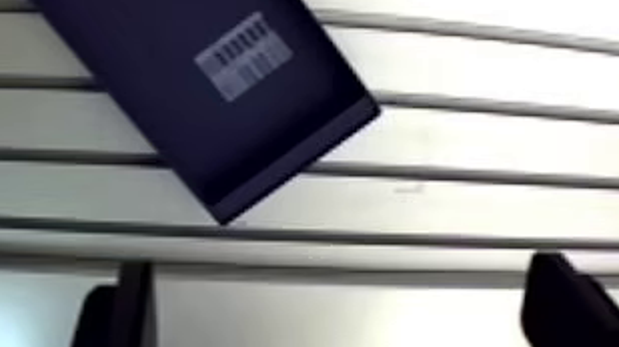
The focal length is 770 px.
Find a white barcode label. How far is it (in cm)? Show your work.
Location: (247, 53)
Endpoints: (212, 81), (274, 33)
Span in pixels = √((274 − 212)² + (81 − 33)²) = 78 px
Physical span ≈ 4.9 cm
Distance from the camera = focal length × physical span / span in pixels = 770 × 4.9 / 78 = 48.4 cm
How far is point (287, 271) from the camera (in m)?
0.535
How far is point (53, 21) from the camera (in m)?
0.446
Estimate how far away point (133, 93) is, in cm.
48.2
